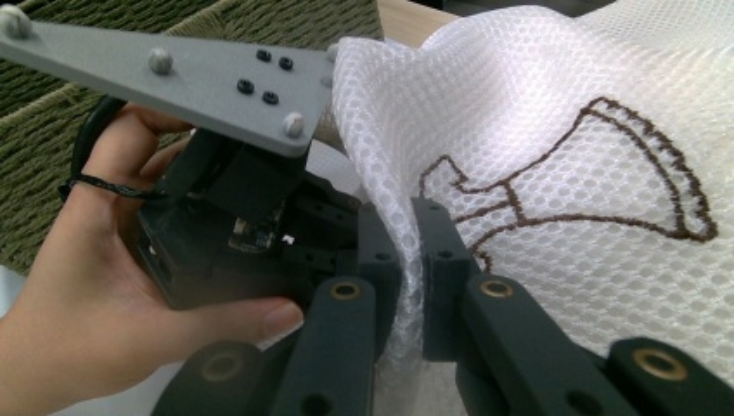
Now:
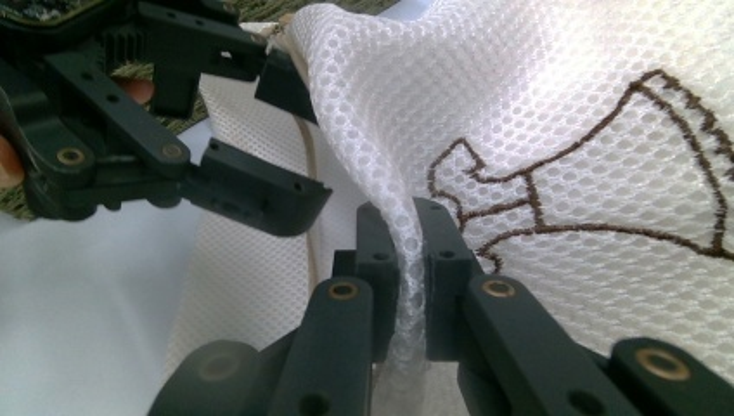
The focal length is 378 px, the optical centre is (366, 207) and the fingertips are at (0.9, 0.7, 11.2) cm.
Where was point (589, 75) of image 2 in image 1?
[525, 145]
